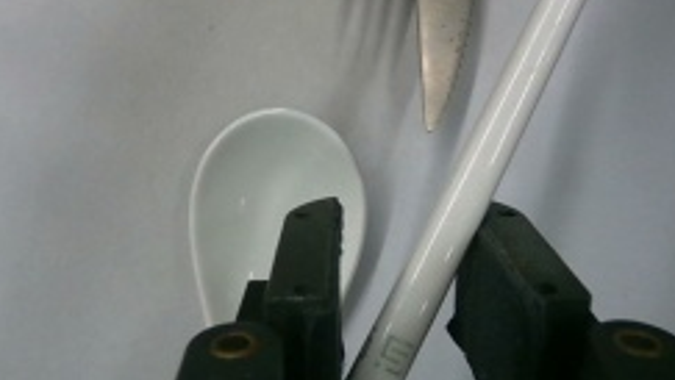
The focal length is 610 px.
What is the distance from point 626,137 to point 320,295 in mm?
125

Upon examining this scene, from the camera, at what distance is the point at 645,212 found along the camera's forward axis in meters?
0.155

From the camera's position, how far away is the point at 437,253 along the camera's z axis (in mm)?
79

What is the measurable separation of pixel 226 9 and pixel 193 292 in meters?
0.081

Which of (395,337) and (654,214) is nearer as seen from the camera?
(395,337)

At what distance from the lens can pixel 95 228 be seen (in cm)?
16.2

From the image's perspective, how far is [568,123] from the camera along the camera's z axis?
162 millimetres

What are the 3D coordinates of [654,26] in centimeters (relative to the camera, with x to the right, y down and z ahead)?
(8.8, -4.6, 16.6)

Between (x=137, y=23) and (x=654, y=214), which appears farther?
(x=137, y=23)

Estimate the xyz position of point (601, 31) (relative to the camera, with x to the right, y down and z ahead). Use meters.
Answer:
(0.074, -0.044, 0.167)

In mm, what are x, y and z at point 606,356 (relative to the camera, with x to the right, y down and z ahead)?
(30, 19, 67)

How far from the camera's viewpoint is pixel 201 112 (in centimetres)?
16.8

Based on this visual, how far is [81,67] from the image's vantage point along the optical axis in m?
0.174

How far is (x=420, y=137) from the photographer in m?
0.163

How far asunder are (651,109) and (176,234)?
13.2 centimetres

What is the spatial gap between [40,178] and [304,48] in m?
0.081

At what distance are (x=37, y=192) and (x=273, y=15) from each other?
0.269 ft

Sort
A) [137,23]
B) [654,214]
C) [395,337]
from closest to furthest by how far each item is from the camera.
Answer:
[395,337]
[654,214]
[137,23]

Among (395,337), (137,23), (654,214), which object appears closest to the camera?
(395,337)

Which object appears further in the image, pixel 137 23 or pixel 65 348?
pixel 137 23

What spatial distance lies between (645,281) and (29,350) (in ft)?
0.524

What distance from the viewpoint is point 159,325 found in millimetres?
156

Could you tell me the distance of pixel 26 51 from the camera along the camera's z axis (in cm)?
17.6
